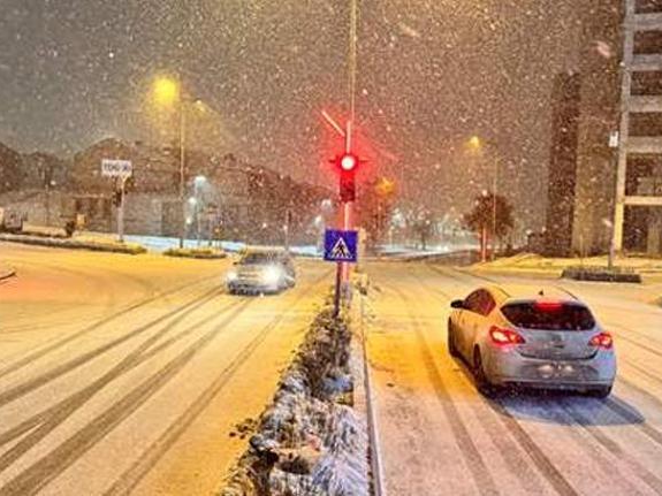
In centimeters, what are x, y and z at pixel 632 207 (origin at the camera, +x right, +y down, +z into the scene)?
(2373, -317, 6239)

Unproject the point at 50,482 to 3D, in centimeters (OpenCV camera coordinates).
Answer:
(-259, 217, 745)

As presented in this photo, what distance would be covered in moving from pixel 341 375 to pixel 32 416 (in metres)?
4.18

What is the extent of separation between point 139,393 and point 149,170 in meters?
69.0

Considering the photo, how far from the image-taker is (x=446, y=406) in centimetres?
1076

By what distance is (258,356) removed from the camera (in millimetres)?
14457

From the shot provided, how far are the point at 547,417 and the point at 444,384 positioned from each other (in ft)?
6.94

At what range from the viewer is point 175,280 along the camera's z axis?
3136 centimetres

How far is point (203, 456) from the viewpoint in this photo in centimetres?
832

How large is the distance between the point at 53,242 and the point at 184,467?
152 ft

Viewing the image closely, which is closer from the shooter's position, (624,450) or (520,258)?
(624,450)

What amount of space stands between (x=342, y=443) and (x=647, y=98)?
183 feet

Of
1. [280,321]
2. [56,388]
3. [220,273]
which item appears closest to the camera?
[56,388]

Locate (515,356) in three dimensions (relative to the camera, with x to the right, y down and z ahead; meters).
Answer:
(2.53, 1.49, 10.93)

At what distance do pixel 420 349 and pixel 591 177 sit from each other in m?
50.7

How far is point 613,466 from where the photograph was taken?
8.27 meters

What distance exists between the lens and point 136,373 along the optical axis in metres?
12.6

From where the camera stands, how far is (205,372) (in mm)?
12801

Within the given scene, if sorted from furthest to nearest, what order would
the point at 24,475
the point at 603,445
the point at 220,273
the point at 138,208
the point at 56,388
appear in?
the point at 138,208 → the point at 220,273 → the point at 56,388 → the point at 603,445 → the point at 24,475

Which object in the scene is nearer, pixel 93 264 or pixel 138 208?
pixel 93 264

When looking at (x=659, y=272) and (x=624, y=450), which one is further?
(x=659, y=272)

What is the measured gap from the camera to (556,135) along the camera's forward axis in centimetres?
7278

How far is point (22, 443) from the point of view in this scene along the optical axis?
8620 mm
